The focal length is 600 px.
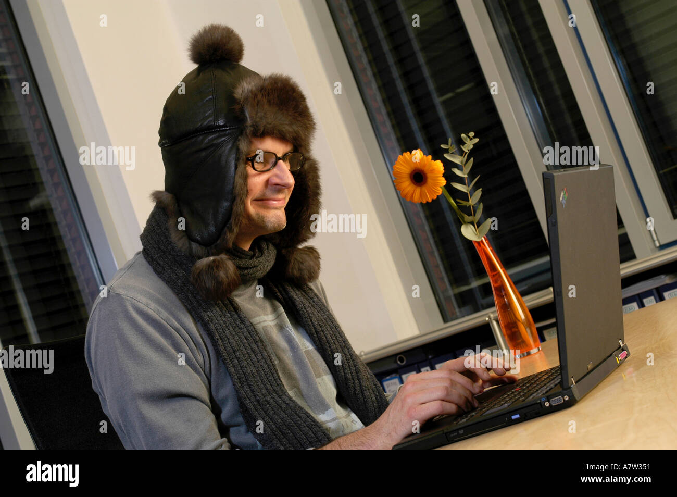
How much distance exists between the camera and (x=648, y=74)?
230 cm

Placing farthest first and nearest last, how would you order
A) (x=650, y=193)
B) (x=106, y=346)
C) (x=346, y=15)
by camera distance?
(x=346, y=15) → (x=650, y=193) → (x=106, y=346)

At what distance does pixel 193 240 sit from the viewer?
4.47 feet

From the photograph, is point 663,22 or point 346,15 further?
point 346,15

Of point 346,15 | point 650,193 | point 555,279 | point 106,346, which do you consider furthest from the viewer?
point 346,15

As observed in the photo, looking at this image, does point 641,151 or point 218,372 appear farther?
point 641,151

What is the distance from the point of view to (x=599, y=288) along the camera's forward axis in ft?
3.01

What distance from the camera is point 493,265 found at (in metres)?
1.60

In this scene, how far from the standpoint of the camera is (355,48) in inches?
112

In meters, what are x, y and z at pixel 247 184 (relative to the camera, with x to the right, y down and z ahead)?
(-0.22, -0.15, 1.42)

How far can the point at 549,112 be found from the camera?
2496 millimetres

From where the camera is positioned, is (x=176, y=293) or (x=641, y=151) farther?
(x=641, y=151)

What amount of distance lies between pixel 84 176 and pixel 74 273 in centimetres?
41

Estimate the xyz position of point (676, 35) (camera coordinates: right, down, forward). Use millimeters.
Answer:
(1278, -806, 2248)

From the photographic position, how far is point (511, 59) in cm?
255

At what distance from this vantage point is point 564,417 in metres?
0.77

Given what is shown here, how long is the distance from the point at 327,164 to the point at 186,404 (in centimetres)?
166

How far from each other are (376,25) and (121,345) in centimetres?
223

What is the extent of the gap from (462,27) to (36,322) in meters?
2.19

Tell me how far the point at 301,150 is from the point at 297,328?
0.47 m

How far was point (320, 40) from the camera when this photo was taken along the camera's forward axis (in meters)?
2.77

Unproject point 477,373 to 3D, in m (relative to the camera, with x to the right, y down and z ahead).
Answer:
(0.28, 0.25, 1.18)

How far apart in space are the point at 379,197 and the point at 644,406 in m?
2.09
